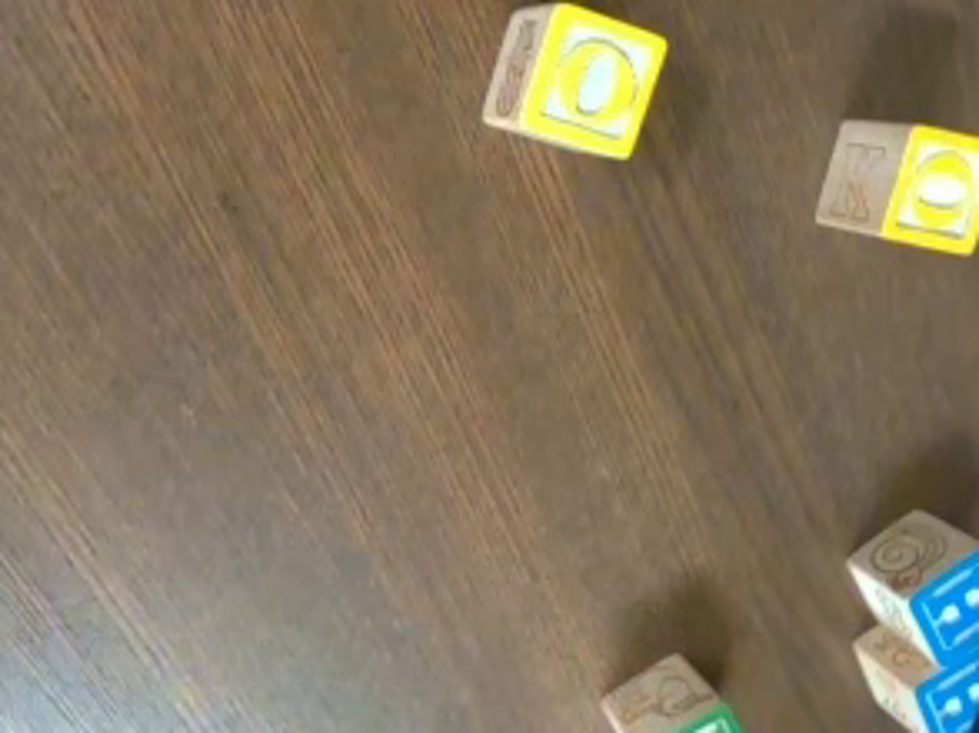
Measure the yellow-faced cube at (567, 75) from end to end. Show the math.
Actual span: about 3.8 cm
Edge pixels: (502, 56), (649, 100)
Span in pixels = sqrt((649 - 502)^2 + (100 - 56)^2) = 153 px
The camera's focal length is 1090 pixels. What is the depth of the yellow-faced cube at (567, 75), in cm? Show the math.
Distance = focal length * actual span / span in pixels = 1090 * 3.8 / 153 = 27.1 cm
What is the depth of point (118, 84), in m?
0.27
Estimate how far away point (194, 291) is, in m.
0.28
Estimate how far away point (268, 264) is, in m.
0.29
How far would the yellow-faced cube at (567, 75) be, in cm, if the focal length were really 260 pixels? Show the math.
Distance = focal length * actual span / span in pixels = 260 * 3.8 / 153 = 6.5 cm
